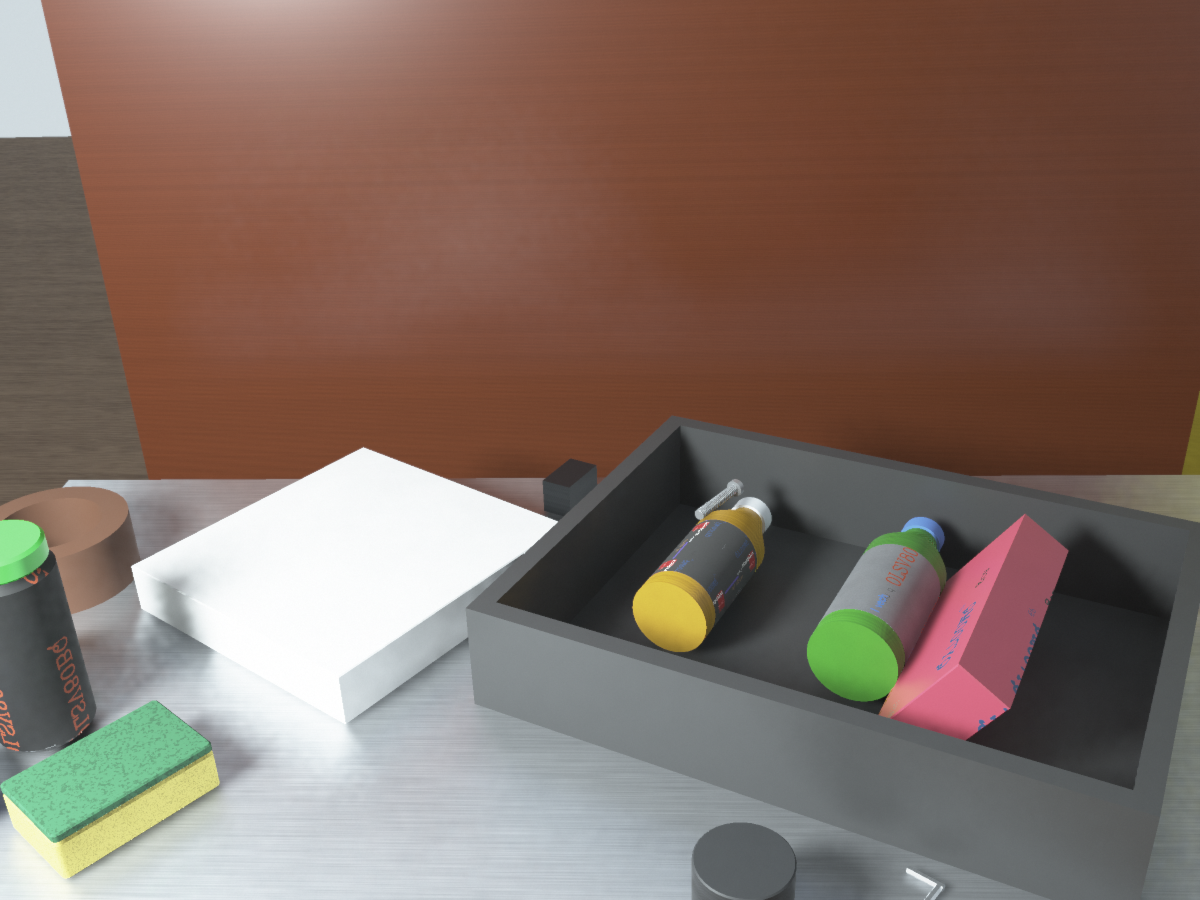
Input: Camera-to-block at x=568, y=486 range?
Output: 99.4 centimetres
Input: How far is it from the bolt at x=731, y=491 over to the bottle at x=702, y=576?
Output: 10.8 centimetres
Input: i need the depth for the bottle at x=702, y=576
Output: 82.8 centimetres
Input: If you measured from the camera, how much farther would the bolt at x=731, y=491 be than the spot at x=602, y=700?
Output: 17.5 centimetres
Input: So which is further, the spot at x=305, y=155 or the spot at x=825, y=581?
Output: the spot at x=305, y=155
Input: Report the depth value at the spot at x=527, y=796.
Output: 72.5 centimetres
Input: In terms of distance from the camera, does the spot at x=954, y=106 exceed the spot at x=1023, y=816?
Output: yes
